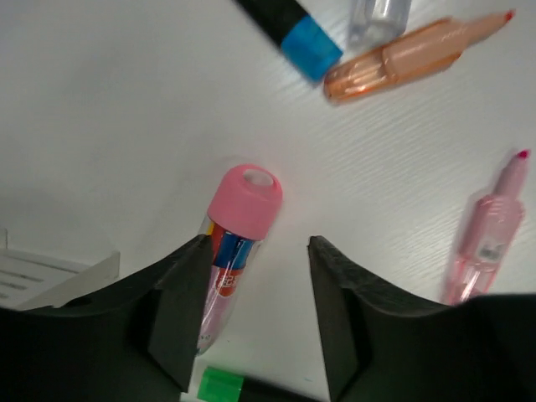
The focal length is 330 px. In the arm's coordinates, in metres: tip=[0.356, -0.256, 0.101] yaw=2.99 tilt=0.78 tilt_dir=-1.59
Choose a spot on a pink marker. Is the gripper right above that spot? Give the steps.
Pink marker: pixel (499, 213)
Spot straight below the gripper: (273, 220)
Offset right in the picture ≈ 0.140 m
Offset up in the picture ≈ 0.004 m
Picture right, in the arm's axes = (cos(yaw), sin(yaw)) = (cos(2.99), sin(2.99)) = (-0.989, 0.151)
Picture up, in the arm's axes = (-sin(yaw), cos(yaw)) = (-0.151, -0.989)
Move = offset right × picture right + offset up × picture up = 0.140 × (-0.989, 0.151) + 0.004 × (-0.151, -0.989) = (-0.139, 0.017) m
Target = tip + move = (0.356, -0.256) + (-0.139, 0.017) = (0.217, -0.239) m
Length of the move = √((-0.139)² + 0.017²) = 0.140 m
Lined up (within 0.02 m)? 0.140 ≥ 0.02, so no
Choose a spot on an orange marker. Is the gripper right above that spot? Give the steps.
Orange marker: pixel (425, 52)
Spot straight below the gripper: (273, 220)
Offset right in the picture ≈ 0.089 m
Offset up in the picture ≈ 0.100 m
Picture right, in the arm's axes = (cos(yaw), sin(yaw)) = (cos(2.99), sin(2.99)) = (-0.989, 0.151)
Picture up, in the arm's axes = (-sin(yaw), cos(yaw)) = (-0.151, -0.989)
Move = offset right × picture right + offset up × picture up = 0.089 × (-0.989, 0.151) + 0.100 × (-0.151, -0.989) = (-0.103, -0.085) m
Target = tip + move = (0.356, -0.256) + (-0.103, -0.085) = (0.253, -0.341) m
Length of the move = √((-0.103)² + (-0.085)²) = 0.134 m
Lined up (within 0.02 m)? 0.134 ≥ 0.02, so no
